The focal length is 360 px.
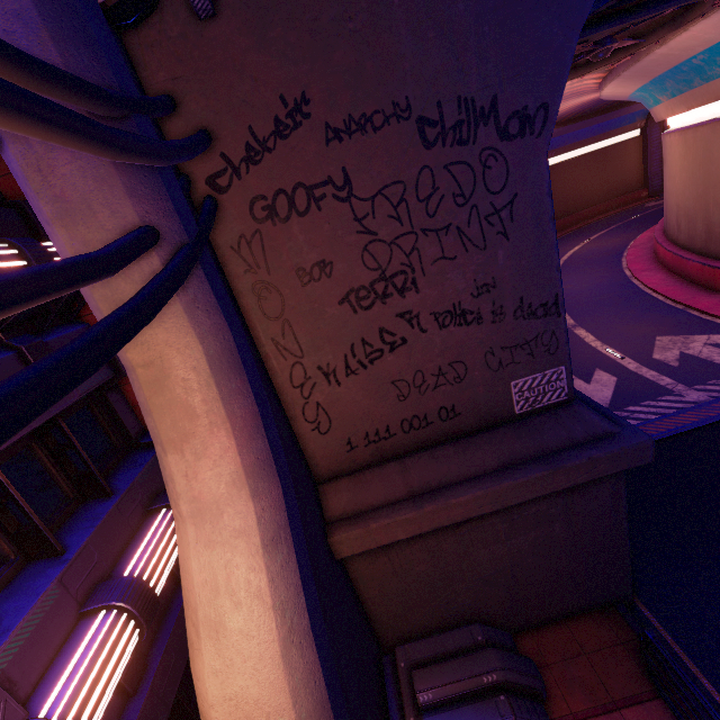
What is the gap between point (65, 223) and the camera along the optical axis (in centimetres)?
304

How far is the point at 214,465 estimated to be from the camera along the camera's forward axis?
3527mm

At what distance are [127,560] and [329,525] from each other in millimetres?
3064

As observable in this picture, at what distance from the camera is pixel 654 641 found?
214 inches

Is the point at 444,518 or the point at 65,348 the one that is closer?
the point at 65,348

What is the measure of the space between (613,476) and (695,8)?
14.6 m

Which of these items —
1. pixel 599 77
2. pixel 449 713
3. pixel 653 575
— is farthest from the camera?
pixel 599 77

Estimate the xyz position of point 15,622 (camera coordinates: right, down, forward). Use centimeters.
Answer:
(-386, 294, 403)

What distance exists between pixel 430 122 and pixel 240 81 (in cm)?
231

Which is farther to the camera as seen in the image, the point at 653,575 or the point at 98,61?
the point at 653,575

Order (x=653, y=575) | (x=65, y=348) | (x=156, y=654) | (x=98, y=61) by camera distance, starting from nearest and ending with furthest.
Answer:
1. (x=65, y=348)
2. (x=98, y=61)
3. (x=156, y=654)
4. (x=653, y=575)

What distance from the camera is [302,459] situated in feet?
18.7

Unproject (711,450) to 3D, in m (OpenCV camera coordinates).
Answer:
(9.60, 2.47, 9.83)

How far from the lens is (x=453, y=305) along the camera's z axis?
5.30 meters

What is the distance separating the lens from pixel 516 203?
4.89 metres

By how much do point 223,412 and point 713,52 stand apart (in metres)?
22.0

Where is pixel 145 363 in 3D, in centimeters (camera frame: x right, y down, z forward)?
(-208, 4, 349)

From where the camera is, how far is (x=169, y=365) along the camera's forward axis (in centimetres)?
349

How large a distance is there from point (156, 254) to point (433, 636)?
7.36 m

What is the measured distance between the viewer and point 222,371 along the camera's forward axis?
357 cm

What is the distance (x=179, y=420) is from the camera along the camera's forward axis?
139 inches

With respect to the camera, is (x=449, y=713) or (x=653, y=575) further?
(x=653, y=575)

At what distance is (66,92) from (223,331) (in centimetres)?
201
